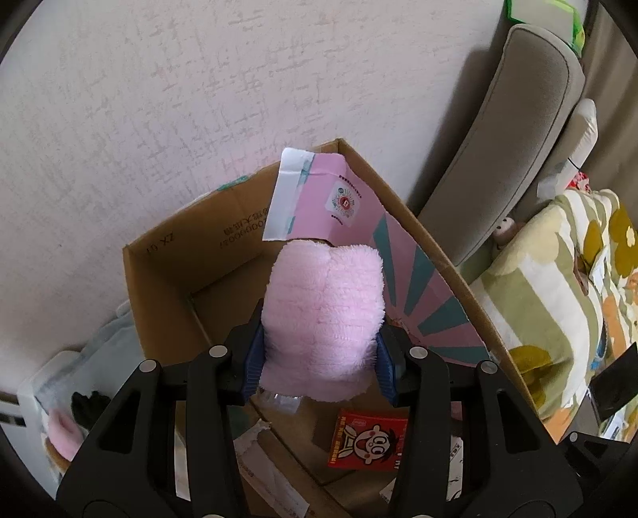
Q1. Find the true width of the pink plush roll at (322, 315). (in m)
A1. Probably around 0.047 m.

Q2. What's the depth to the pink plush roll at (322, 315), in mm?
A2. The camera is 88 mm from the pink plush roll at (322, 315).

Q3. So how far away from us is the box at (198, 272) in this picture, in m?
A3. 0.204 m from the camera.

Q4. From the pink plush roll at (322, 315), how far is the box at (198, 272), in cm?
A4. That's roughly 16.3 cm.

